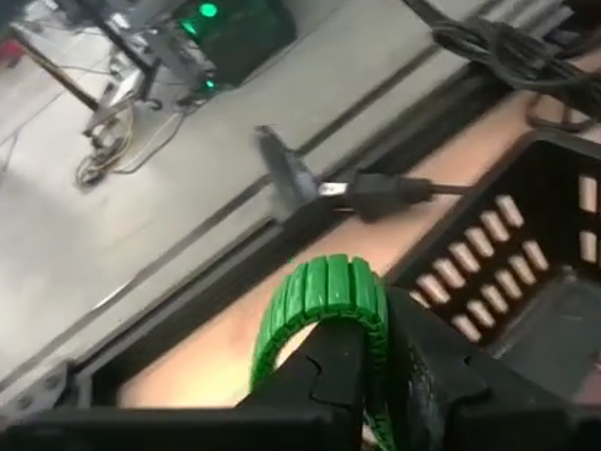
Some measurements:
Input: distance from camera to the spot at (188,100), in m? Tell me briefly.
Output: The spot at (188,100) sits 2.89 m from the camera.
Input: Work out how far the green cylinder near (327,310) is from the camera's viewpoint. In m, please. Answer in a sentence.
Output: The distance from the camera to the green cylinder near (327,310) is 0.09 m.
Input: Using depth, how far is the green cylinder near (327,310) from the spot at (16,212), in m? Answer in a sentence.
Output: Measured point to point, the green cylinder near (327,310) and the spot at (16,212) are 4.00 m apart.
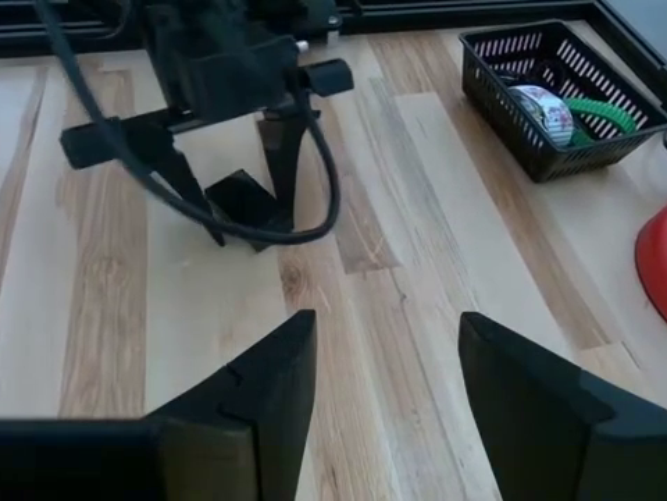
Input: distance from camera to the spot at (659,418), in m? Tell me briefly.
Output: The spot at (659,418) sits 0.06 m from the camera.
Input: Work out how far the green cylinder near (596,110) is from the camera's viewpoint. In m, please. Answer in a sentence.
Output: The distance from the camera to the green cylinder near (596,110) is 0.36 m.
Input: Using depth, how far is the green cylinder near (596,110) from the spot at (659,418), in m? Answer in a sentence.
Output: Measured point to point, the green cylinder near (596,110) and the spot at (659,418) are 0.37 m apart.
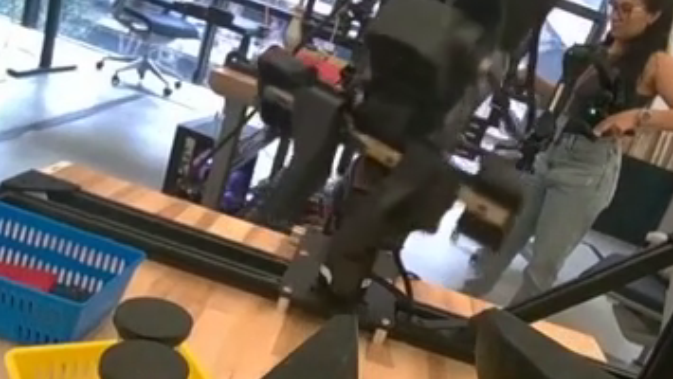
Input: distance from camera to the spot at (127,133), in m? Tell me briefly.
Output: The spot at (127,133) sits 3.78 m from the camera.
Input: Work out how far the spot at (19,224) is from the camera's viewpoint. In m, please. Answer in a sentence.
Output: The distance from the camera to the spot at (19,224) is 0.55 m.
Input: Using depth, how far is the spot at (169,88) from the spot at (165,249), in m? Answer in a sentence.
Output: Measured point to point, the spot at (169,88) and the spot at (165,249) are 4.11 m apart.
